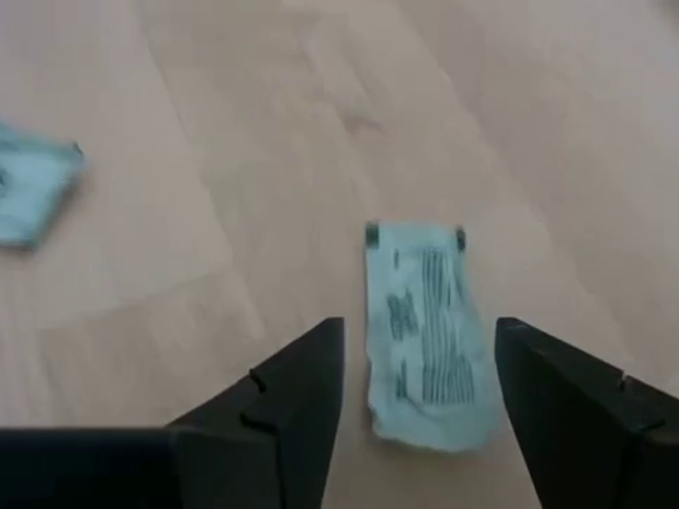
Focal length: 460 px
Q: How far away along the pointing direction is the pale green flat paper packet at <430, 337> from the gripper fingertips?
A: Estimated 1.0 cm.
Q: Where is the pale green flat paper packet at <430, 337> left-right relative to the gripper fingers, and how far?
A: Probably 0.4 cm right.
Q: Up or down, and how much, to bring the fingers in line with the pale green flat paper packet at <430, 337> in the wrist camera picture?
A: It's 0.6 cm down.
